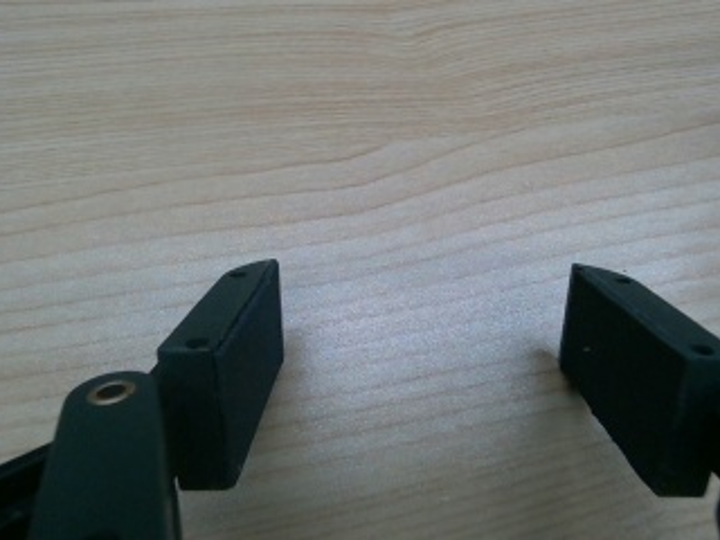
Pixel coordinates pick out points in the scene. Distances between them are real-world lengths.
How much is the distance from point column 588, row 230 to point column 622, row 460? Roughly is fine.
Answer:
0.06 m.
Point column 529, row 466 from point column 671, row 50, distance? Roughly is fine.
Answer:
0.15 m.
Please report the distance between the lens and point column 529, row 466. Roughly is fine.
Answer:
0.10 m.
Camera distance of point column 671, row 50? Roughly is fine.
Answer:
0.16 m.
